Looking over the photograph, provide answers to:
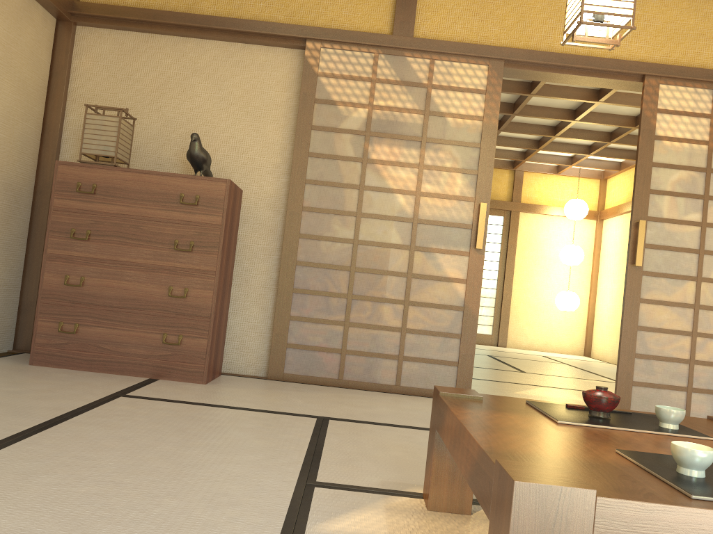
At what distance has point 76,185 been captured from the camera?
3.57 metres

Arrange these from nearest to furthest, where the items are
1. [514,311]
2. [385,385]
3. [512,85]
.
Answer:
[385,385] → [512,85] → [514,311]

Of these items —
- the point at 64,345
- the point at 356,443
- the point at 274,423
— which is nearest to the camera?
the point at 356,443

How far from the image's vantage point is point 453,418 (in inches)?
61.1

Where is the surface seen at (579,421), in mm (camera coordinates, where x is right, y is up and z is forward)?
(577, -400, 1595)

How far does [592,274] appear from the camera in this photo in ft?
32.7

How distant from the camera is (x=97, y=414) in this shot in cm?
254

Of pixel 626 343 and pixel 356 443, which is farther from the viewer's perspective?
pixel 626 343

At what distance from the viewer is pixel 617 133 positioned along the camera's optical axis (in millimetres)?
7731

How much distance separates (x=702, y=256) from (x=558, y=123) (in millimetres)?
4191

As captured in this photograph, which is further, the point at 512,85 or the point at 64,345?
the point at 512,85

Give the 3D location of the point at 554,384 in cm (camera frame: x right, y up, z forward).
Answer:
(174, -104, 543)

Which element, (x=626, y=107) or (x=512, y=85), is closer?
(x=512, y=85)

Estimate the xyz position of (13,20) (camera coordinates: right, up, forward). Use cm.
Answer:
(-204, 147, 367)

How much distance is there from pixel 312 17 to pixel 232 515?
138 inches

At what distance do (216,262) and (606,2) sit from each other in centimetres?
235

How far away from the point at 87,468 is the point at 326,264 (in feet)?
7.71

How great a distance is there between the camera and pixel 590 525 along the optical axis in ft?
3.15

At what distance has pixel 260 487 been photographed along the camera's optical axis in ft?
6.10

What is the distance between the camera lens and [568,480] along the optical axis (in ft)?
3.28

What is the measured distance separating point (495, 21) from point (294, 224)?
196 cm

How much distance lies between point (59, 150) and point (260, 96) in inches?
55.3

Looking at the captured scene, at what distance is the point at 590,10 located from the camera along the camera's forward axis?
2521mm
